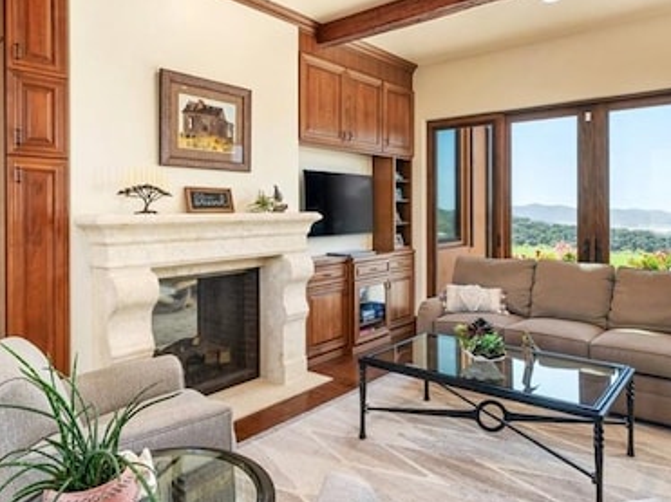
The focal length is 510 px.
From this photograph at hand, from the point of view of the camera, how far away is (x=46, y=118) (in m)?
2.91

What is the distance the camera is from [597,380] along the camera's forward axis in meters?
2.51

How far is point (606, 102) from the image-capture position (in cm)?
423

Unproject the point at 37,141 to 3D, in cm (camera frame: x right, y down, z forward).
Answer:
(-158, -59, 288)

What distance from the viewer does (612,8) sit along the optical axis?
3777 millimetres

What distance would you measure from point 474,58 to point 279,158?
8.01ft

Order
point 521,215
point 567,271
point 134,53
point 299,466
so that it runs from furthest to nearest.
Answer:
point 521,215 → point 567,271 → point 134,53 → point 299,466

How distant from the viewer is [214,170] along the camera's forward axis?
3.73 metres

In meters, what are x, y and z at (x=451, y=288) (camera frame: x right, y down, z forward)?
(0.99, 0.31, 4.17)

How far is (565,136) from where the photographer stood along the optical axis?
456 cm

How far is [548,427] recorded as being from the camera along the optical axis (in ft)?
9.85

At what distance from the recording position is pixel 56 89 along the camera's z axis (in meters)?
2.94

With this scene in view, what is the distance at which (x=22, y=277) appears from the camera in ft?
9.47

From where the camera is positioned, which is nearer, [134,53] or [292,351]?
[134,53]

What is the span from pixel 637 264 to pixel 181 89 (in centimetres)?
395

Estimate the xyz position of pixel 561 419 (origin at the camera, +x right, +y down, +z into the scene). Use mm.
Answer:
(1137, 842, 2446)

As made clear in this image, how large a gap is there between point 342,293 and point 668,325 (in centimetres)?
268

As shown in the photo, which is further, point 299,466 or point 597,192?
point 597,192

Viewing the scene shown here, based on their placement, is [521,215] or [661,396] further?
[521,215]

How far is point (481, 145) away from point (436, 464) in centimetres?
372

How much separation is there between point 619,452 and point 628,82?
3.07m

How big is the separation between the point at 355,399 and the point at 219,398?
99 cm

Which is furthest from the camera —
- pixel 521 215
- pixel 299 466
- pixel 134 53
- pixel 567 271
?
pixel 521 215
